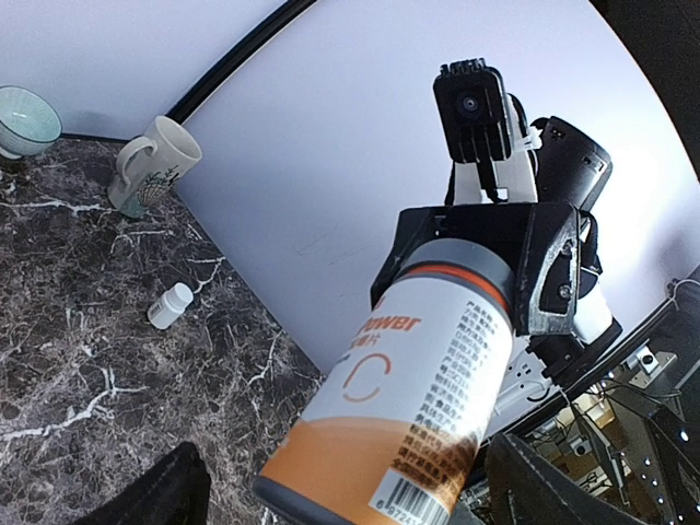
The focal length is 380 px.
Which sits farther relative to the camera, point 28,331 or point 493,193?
point 28,331

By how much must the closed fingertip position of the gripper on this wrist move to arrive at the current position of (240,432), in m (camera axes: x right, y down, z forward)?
(-0.127, 0.154, 0.329)

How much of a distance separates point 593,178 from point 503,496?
0.747 ft

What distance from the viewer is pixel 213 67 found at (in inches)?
26.39

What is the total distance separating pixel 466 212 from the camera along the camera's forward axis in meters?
0.192

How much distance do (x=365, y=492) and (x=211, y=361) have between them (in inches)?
17.50

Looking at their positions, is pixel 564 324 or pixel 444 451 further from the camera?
pixel 564 324

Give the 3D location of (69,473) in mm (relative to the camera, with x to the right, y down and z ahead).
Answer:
(-219, 168, 215)

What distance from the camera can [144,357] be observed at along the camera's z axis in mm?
376

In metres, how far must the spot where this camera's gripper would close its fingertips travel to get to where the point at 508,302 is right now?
0.075

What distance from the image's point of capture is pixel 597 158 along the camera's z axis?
0.209 meters

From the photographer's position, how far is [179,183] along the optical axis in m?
0.751

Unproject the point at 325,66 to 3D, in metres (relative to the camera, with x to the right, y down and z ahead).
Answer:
(-0.030, -0.389, 0.668)

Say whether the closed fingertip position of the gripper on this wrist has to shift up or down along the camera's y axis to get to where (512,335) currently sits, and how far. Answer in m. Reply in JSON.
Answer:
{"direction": "up", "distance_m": 0.030}

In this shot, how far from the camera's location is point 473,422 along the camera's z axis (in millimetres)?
91

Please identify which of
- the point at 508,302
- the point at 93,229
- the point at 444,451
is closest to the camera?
the point at 444,451

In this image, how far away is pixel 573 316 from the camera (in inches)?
6.37

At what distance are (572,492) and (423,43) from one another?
0.752 meters

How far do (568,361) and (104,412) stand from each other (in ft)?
1.854

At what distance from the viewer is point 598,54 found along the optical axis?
566 mm

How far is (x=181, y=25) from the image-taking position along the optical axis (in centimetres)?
49.4

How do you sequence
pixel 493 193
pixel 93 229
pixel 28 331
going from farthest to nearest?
pixel 93 229, pixel 28 331, pixel 493 193

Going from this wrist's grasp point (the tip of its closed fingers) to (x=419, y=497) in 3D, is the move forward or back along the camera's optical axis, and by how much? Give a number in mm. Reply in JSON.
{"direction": "back", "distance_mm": 19}

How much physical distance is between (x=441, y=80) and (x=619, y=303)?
2.523ft

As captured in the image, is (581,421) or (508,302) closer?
(508,302)

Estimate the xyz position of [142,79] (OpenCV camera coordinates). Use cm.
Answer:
(-34.8, -32.5, 54.3)

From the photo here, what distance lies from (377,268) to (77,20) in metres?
0.658
